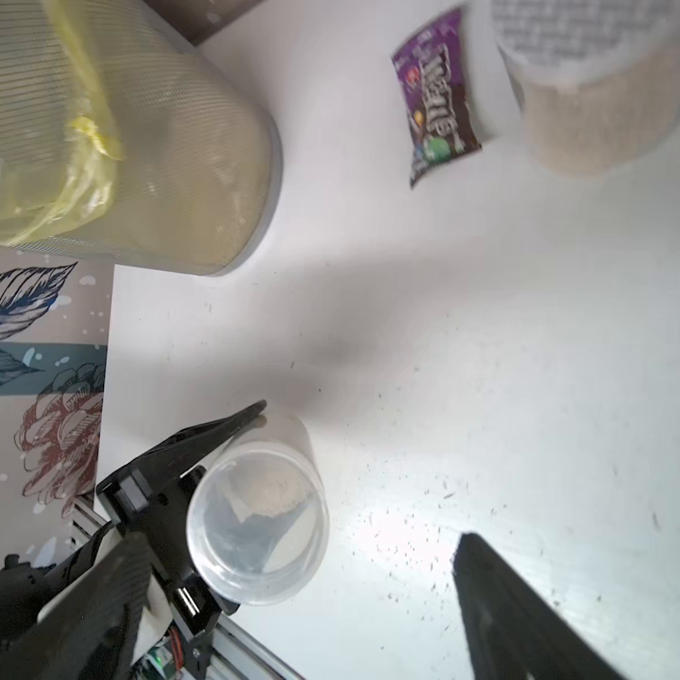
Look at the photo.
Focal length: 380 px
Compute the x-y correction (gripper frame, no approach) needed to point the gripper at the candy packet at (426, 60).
101 mm right / 137 mm up

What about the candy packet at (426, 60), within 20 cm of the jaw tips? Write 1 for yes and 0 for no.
0

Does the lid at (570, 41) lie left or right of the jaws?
Right

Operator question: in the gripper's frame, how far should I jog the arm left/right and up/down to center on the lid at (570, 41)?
116 mm right / 121 mm up

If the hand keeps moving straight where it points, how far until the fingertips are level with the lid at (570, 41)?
140 mm

